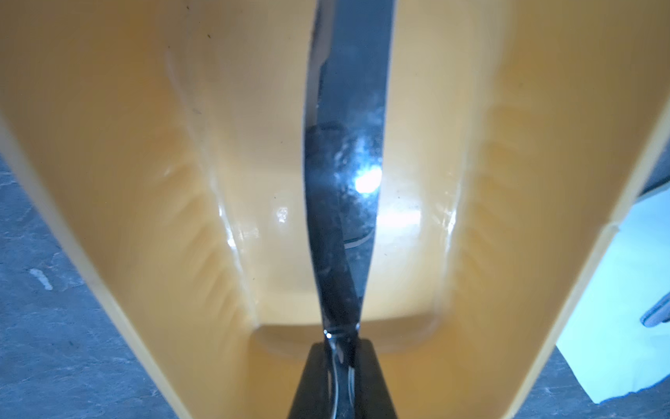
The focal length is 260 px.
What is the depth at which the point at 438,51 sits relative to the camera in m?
0.11

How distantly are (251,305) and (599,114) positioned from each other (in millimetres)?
188

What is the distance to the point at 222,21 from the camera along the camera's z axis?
0.10m

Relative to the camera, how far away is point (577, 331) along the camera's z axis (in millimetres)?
212

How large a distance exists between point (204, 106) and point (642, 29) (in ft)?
0.47

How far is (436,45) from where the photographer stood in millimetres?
111

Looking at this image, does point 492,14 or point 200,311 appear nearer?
point 492,14

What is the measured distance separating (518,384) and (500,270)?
0.05m

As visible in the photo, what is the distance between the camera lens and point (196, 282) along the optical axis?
0.430ft

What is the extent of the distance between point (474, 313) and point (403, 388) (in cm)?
7.1

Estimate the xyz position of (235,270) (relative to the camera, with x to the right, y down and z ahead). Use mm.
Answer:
(-60, 34, 159)

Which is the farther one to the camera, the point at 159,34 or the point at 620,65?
the point at 159,34

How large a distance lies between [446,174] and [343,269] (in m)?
0.10

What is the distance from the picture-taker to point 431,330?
0.19m

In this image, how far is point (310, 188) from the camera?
0.06 meters

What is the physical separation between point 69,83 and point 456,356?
8.57 inches

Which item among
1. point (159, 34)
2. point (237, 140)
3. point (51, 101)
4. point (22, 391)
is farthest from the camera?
point (22, 391)

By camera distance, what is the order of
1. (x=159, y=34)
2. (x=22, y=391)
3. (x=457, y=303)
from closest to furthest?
(x=159, y=34) → (x=457, y=303) → (x=22, y=391)

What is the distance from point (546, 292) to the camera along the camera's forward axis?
0.11m

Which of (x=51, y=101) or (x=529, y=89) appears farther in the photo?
(x=529, y=89)

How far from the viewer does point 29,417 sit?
0.23 meters

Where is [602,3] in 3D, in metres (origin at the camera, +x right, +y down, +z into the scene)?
(0.075, -0.054, 0.073)

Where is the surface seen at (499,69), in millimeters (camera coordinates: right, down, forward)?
(71, -56, 113)
